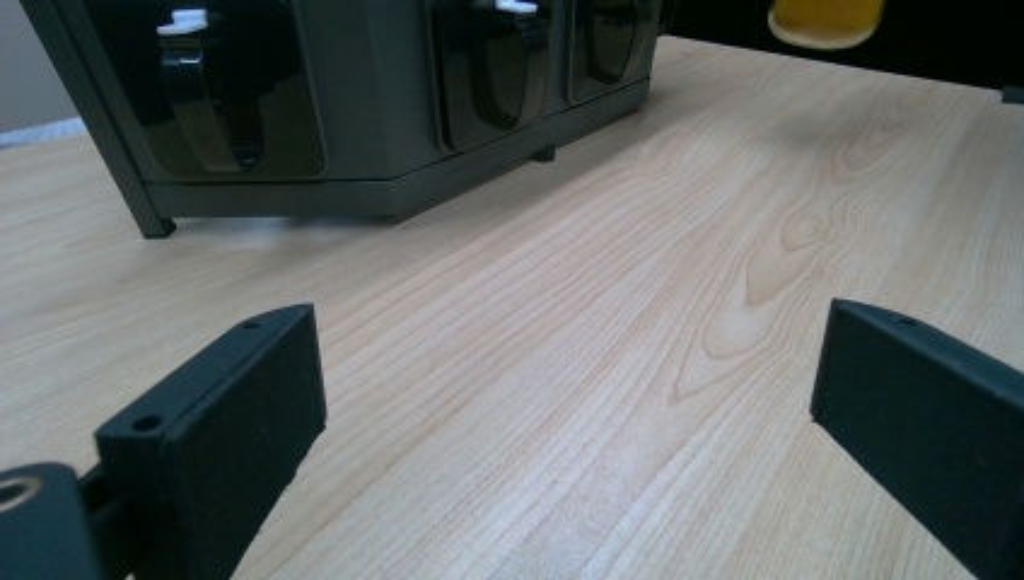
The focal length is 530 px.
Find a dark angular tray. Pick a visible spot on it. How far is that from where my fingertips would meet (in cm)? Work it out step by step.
Where the fingertips would meet: at (557, 325), depth ≈ 11.4 cm
Dark angular tray: at (363, 109), depth ≈ 24.7 cm
Forward = object depth − fingertip depth = 24.7 − 11.4 = 13.3 cm
Right of the fingertips ≈ -8.0 cm
Down from the fingertips ≈ -9.3 cm
Total distance = √(forward² + right² + down²) = √(13.3² + (-8.0)² + (-9.3)²) = 18.1 cm
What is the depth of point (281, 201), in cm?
27.7
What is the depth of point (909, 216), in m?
0.30
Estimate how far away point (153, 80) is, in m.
0.23
